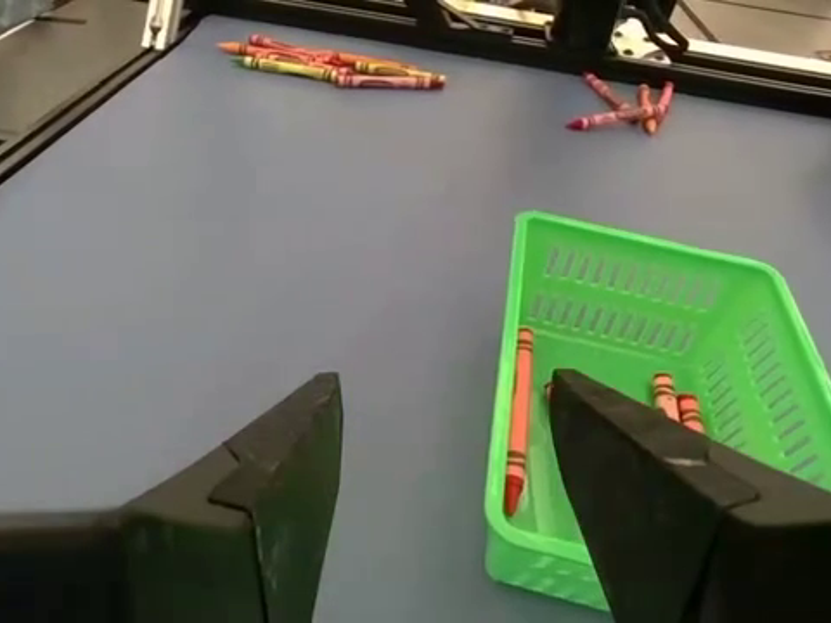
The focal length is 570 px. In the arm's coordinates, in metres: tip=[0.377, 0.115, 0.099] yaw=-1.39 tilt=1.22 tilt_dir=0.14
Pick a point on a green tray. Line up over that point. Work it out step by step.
Green tray: at (639, 305)
Where the gripper would land: (393, 615)
Gap right in the image ≈ 0.109 m
Gap up in the image ≈ 0.124 m
Image right, in the arm's axes = (cos(yaw), sin(yaw)) = (cos(-1.39), sin(-1.39)) = (0.180, -0.984)
Image up, in the arm's axes = (-sin(yaw), cos(yaw)) = (0.984, 0.180)
Move = gap right * image right + gap up * image up = 0.109 * (0.180, -0.984) + 0.124 * (0.984, 0.180) = (0.142, -0.085) m
Target = tip + move = (0.377, 0.115) + (0.142, -0.085) = (0.519, 0.030) m
Distance to move = sqrt(0.142^2 + (-0.085)^2) = 0.165 m
Lined up before moving (within 0.02 m)? 0.165 >= 0.02, so no
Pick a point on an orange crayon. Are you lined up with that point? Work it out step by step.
Orange crayon: at (520, 485)
Where the gripper would land: (393, 615)
Gap right in the image ≈ 0.044 m
Gap up in the image ≈ 0.042 m
Image right, in the arm's axes = (cos(yaw), sin(yaw)) = (cos(-1.39), sin(-1.39)) = (0.180, -0.984)
Image up, in the arm's axes = (-sin(yaw), cos(yaw)) = (0.984, 0.180)
Move = gap right * image right + gap up * image up = 0.044 * (0.180, -0.984) + 0.042 * (0.984, 0.180) = (0.049, -0.036) m
Target = tip + move = (0.377, 0.115) + (0.049, -0.036) = (0.426, 0.079) m
Distance to move = sqrt(0.049^2 + (-0.036)^2) = 0.061 m
Lined up (within 0.02 m)? 0.061 >= 0.02, so no
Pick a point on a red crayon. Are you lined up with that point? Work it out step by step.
Red crayon: at (589, 122)
Where the gripper would land: (393, 615)
Gap right in the image ≈ 0.155 m
Gap up in the image ≈ 0.366 m
Image right, in the arm's axes = (cos(yaw), sin(yaw)) = (cos(-1.39), sin(-1.39)) = (0.180, -0.984)
Image up, in the arm's axes = (-sin(yaw), cos(yaw)) = (0.984, 0.180)
Move = gap right * image right + gap up * image up = 0.155 * (0.180, -0.984) + 0.366 * (0.984, 0.180) = (0.388, -0.087) m
Target = tip + move = (0.377, 0.115) + (0.388, -0.087) = (0.765, 0.028) m
Distance to move = sqrt(0.388^2 + (-0.087)^2) = 0.398 m
Lined up (within 0.02 m)? 0.398 >= 0.02, so no
